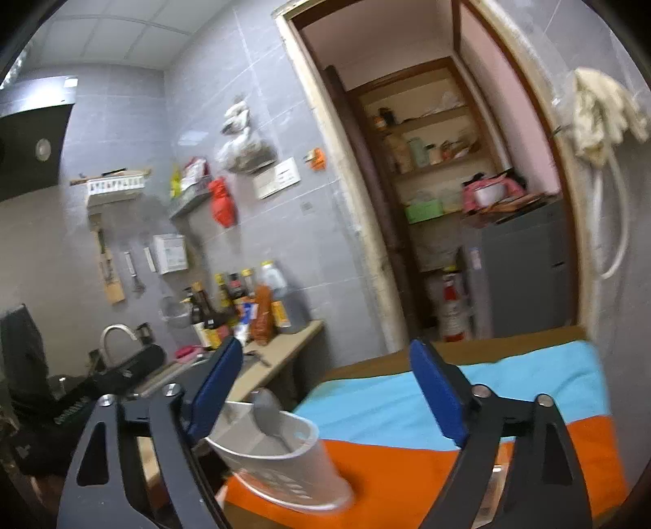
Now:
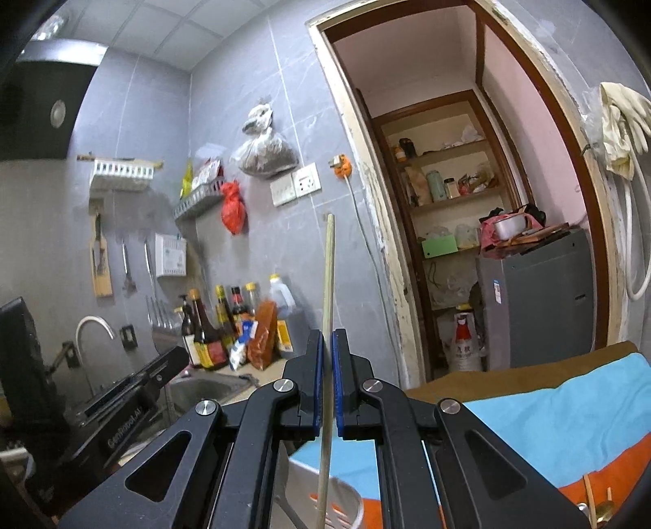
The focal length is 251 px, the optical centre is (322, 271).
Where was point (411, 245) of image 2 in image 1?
[394, 214]
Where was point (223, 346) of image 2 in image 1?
[229, 329]
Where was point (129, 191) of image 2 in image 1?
[123, 200]
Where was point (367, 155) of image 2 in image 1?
[339, 146]
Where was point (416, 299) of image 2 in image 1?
[397, 270]
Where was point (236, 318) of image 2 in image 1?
[237, 301]
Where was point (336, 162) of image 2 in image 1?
[311, 156]
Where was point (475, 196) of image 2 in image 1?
[457, 160]
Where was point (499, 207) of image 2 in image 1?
[482, 171]
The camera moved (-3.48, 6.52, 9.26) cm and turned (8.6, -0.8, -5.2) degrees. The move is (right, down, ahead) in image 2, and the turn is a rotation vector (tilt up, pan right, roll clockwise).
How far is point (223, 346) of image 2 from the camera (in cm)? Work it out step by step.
Match in image 1: (229, 329)
Lens distortion: too large to triangulate
Estimated depth ≈ 76.3 cm
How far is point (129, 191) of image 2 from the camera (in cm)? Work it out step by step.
Match in image 1: (123, 200)
Lens distortion: too large to triangulate
Estimated depth ≈ 71.9 cm
